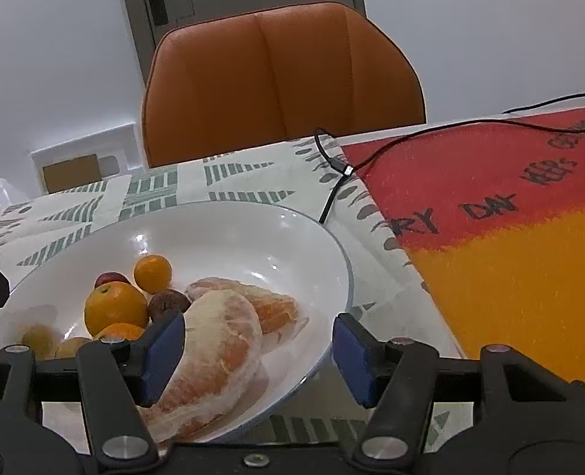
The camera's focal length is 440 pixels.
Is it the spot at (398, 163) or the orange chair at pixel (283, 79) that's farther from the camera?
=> The orange chair at pixel (283, 79)
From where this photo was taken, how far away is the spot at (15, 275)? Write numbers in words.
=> Thirty-two centimetres
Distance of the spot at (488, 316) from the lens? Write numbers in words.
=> Twenty-three centimetres
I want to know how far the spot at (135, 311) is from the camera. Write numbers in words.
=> Twenty-three centimetres
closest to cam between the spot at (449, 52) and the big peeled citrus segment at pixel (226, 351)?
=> The big peeled citrus segment at pixel (226, 351)
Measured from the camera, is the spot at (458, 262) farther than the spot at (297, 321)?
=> Yes
